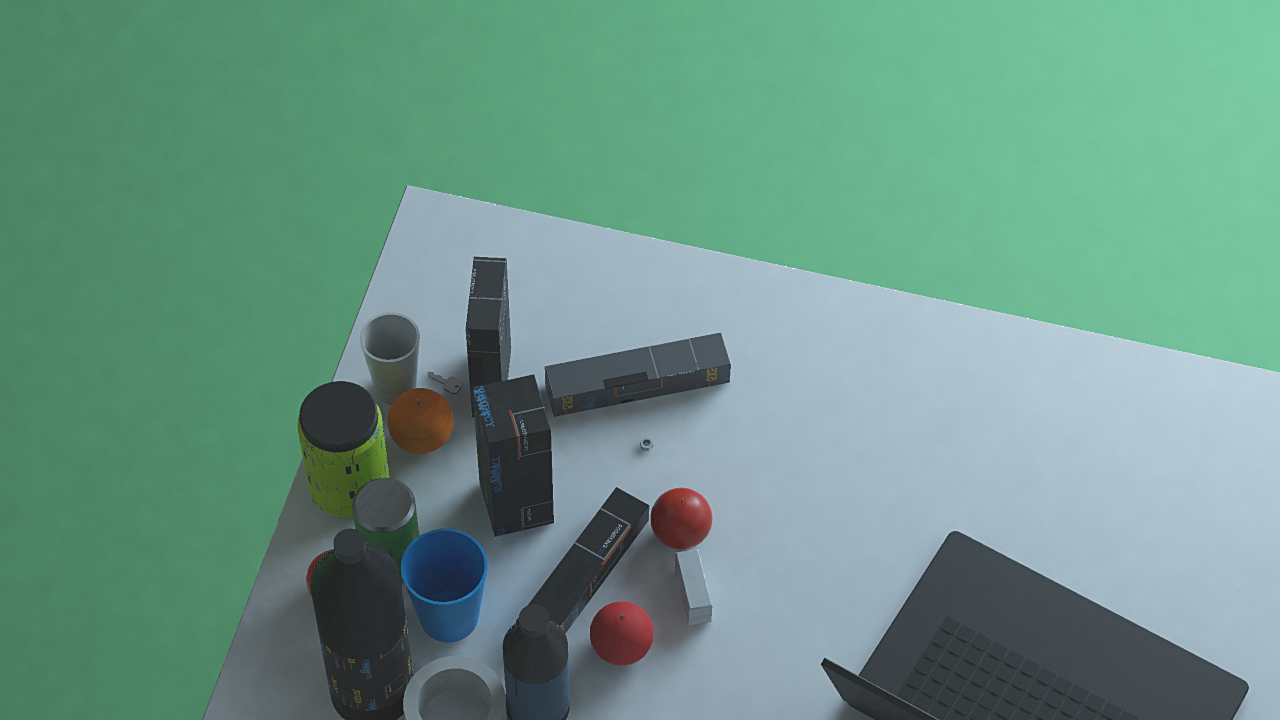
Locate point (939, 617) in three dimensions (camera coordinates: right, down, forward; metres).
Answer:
(0.317, 0.273, 2.889)

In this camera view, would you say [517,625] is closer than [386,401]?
Yes

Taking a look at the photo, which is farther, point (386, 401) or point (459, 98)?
point (459, 98)

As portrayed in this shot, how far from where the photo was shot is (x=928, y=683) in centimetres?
284.5

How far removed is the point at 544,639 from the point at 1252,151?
1990 mm

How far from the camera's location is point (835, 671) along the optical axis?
103.47 inches

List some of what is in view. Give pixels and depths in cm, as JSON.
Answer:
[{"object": "bottle", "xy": [362, 628], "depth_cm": 264.3}]

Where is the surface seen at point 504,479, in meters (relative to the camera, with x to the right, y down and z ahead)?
(-0.142, 0.125, 2.857)

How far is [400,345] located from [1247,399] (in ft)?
3.116

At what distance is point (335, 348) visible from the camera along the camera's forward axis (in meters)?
4.046

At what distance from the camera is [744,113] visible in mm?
4299

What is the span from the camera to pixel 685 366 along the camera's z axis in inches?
119.30

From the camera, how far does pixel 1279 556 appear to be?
9.673 feet

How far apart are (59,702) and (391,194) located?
0.960m

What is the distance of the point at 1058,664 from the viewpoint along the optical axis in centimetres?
286.0

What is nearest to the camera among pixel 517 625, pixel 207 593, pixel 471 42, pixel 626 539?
pixel 517 625

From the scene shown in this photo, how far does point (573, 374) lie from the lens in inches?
119.01

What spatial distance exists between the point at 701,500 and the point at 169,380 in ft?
4.389
